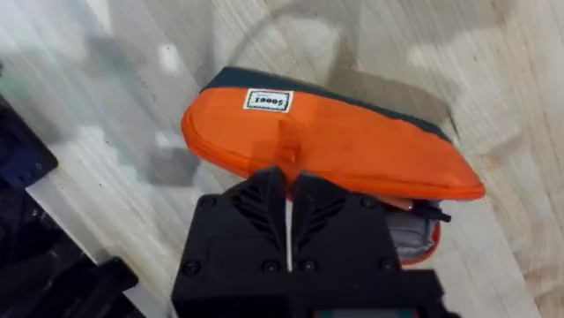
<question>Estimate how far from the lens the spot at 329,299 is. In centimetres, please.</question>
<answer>about 9.1 centimetres</answer>
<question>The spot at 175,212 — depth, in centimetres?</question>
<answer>about 36.4 centimetres</answer>
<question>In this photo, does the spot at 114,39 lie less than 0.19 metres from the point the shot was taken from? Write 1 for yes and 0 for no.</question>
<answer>0</answer>
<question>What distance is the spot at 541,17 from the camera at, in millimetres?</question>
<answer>about 240 millimetres</answer>
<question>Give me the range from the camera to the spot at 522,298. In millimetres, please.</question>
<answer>about 342 millimetres</answer>
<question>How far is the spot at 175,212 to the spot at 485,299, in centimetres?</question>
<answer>about 35.3 centimetres</answer>
